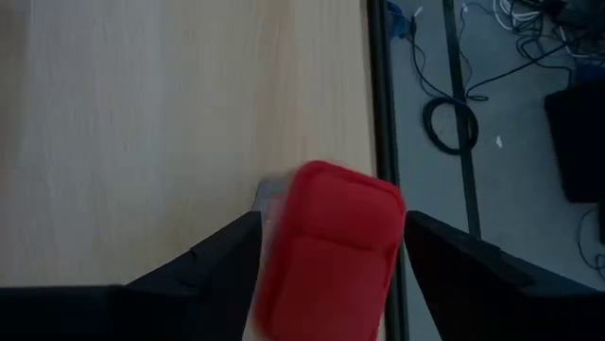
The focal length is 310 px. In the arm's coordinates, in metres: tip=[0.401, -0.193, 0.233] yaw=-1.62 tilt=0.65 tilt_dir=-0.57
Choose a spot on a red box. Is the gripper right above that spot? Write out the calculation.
Red box: at (331, 251)
Spot straight below the gripper: (335, 222)
Offset right in the picture: about -0.009 m
Offset up in the picture: about -0.008 m
Picture right, in the arm's axes = (cos(yaw), sin(yaw)) = (cos(-1.62), sin(-1.62)) = (-0.049, -0.999)
Picture up, in the arm's axes = (-sin(yaw), cos(yaw)) = (0.999, -0.049)
Move = offset right * picture right + offset up * picture up = -0.009 * (-0.049, -0.999) + (-0.008) * (0.999, -0.049) = (-0.008, 0.009) m
New position = tip + move = (0.401, -0.193) + (-0.008, 0.009) = (0.393, -0.184) m
Distance to move = sqrt((-0.008)^2 + 0.009^2) = 0.012 m
Lined up (within 0.02 m)? 0.012 < 0.02, so yes
